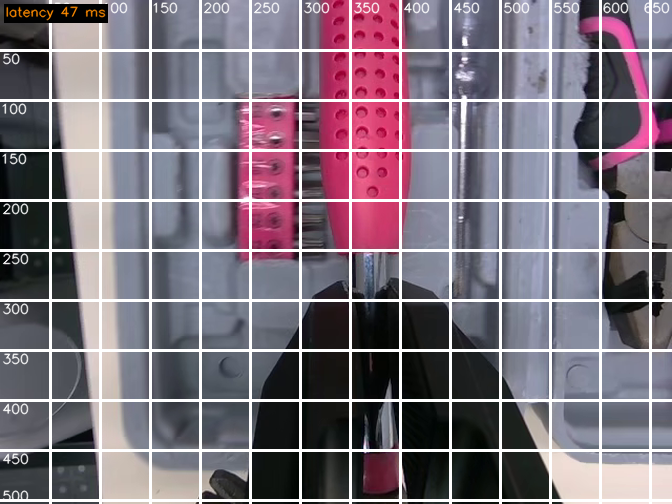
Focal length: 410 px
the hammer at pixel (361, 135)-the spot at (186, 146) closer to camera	The hammer at pixel (361, 135).
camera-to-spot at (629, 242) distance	12.5 cm.
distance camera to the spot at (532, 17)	11.4 cm.
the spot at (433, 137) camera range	12.0 cm.
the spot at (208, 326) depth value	13.0 cm.
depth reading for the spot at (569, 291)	12.6 cm.
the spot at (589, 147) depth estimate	12.3 cm.
